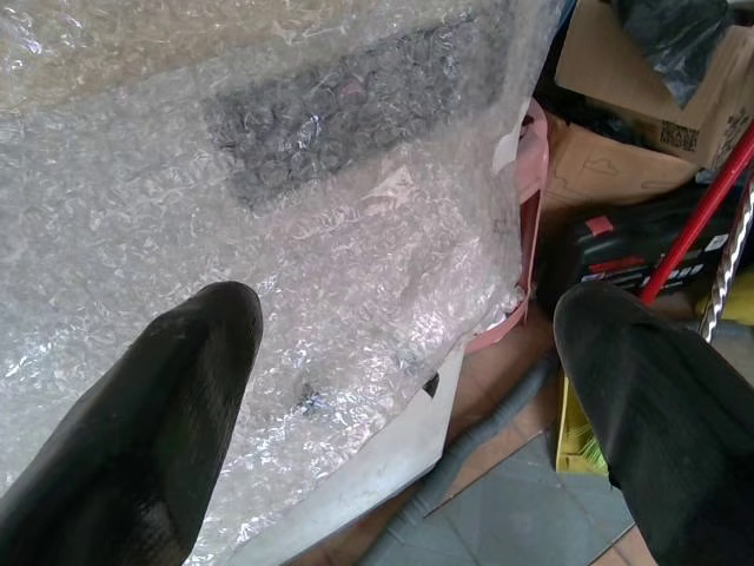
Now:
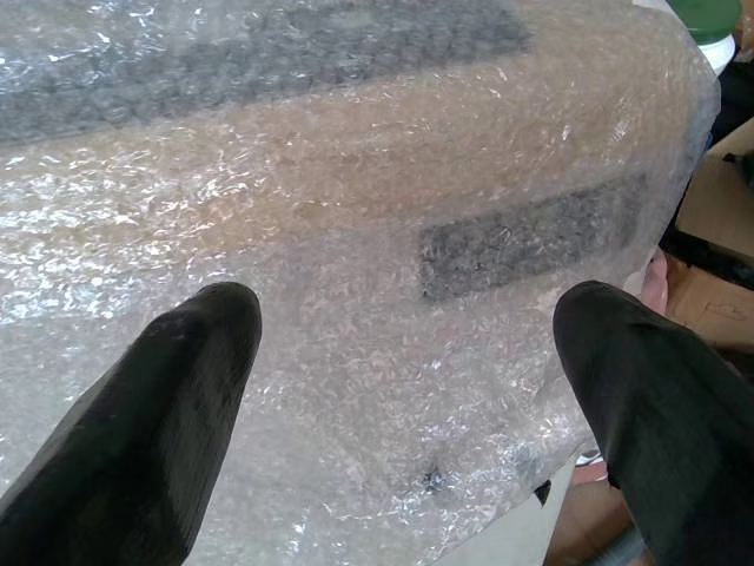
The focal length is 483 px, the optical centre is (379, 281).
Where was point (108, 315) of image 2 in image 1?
out of view
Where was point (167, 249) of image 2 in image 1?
out of view
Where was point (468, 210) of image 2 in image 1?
[261, 62]
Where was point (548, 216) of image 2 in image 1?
[385, 65]
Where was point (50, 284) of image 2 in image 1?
out of view
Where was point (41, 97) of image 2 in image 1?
out of view
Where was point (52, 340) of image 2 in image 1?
out of view
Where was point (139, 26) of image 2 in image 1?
out of view
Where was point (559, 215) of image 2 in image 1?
[399, 62]
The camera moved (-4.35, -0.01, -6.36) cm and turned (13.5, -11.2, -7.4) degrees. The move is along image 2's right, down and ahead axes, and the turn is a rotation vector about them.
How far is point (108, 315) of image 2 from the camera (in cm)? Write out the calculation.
In image 1: out of view, so can't triangulate
Depth ≈ 20.7 cm
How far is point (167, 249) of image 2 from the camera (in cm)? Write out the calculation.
In image 1: out of view, so can't triangulate
Depth ≈ 20.1 cm
